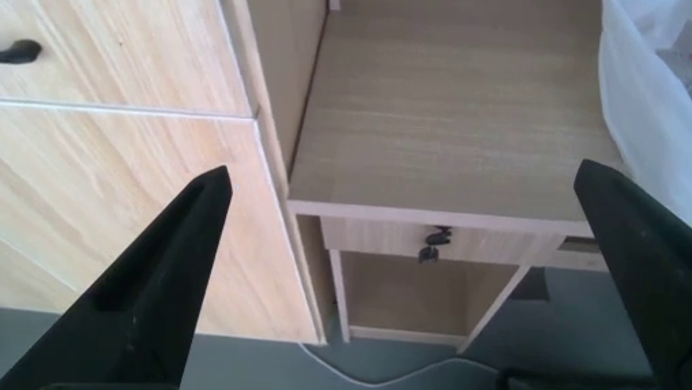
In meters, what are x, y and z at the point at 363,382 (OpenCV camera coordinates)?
(0.036, 0.425, 1.027)

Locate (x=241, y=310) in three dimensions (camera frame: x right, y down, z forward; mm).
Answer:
(-194, 213, 843)

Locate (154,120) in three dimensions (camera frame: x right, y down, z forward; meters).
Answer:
(-0.171, -0.065, 0.410)

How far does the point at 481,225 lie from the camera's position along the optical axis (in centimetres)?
47.5

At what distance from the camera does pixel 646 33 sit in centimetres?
57.9

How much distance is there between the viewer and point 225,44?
328mm

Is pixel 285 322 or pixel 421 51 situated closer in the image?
pixel 421 51

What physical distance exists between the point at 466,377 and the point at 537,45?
74.7 cm

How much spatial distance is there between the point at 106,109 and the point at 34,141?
4.41 inches

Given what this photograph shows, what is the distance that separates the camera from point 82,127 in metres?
0.429

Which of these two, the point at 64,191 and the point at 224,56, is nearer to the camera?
the point at 224,56

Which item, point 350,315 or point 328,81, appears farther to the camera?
point 350,315

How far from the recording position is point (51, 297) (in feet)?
3.079

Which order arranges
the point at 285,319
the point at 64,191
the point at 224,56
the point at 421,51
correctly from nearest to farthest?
the point at 224,56
the point at 64,191
the point at 421,51
the point at 285,319

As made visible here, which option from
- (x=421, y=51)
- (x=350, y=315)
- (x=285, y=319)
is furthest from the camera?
(x=350, y=315)

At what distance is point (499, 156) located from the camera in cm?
50.3

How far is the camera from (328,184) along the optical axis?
0.485m

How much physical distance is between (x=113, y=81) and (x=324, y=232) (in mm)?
284

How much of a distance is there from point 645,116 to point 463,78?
20.7 centimetres

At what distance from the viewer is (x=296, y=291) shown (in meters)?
0.729

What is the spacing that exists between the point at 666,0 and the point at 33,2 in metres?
0.654

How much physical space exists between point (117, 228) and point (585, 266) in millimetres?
606

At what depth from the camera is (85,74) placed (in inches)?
14.60
